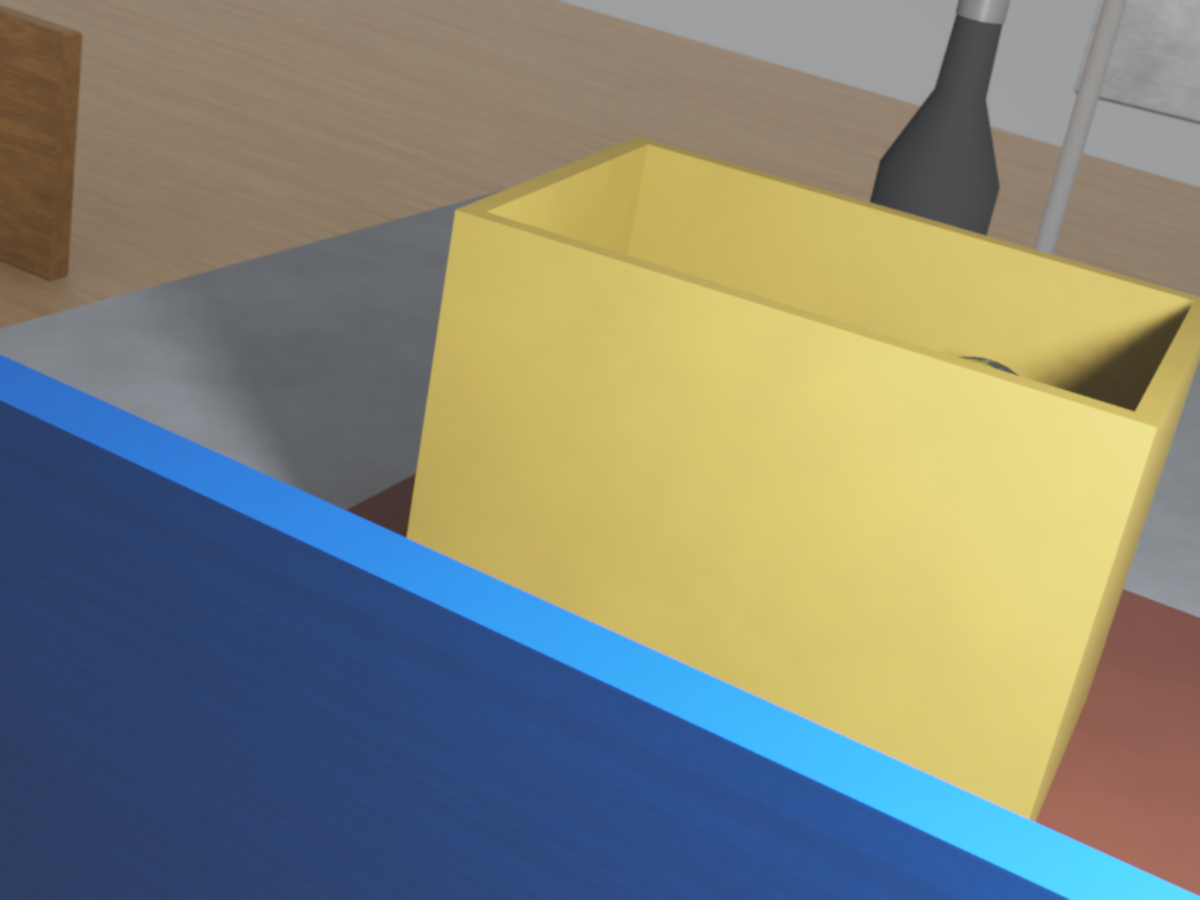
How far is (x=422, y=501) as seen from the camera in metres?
0.827

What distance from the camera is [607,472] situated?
782 mm

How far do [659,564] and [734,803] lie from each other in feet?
1.348

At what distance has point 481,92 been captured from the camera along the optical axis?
4.717m

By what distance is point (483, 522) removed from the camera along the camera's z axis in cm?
81.7

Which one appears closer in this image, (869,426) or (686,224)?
(869,426)

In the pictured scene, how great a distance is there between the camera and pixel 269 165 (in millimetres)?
3803

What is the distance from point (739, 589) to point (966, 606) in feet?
0.319

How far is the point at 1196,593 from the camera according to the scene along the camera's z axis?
1.084m

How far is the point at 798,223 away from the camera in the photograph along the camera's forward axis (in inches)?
35.99

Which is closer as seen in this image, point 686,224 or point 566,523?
point 566,523

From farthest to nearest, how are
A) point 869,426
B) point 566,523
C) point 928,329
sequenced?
1. point 928,329
2. point 566,523
3. point 869,426

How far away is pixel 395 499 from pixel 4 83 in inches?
85.63

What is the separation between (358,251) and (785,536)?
0.701 m

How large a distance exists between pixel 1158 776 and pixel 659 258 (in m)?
0.359

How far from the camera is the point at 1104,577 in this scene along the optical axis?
70.6 cm

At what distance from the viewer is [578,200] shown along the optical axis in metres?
0.871

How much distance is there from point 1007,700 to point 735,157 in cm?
391.8

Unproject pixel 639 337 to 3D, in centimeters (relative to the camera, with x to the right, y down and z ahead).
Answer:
(1.6, -4.7, 75.6)

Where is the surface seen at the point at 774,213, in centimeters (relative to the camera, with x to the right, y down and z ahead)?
(8.8, -11.9, 91.8)

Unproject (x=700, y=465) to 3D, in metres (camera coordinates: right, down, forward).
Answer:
(0.042, 0.006, 0.763)

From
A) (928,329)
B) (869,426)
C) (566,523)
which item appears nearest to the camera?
(869,426)

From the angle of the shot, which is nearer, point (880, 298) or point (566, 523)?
point (566, 523)
